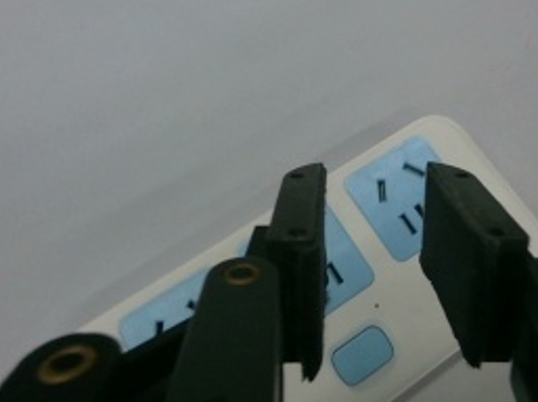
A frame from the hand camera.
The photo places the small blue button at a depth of 139 mm.
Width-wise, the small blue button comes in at 12 mm.
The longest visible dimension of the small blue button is 18 mm.
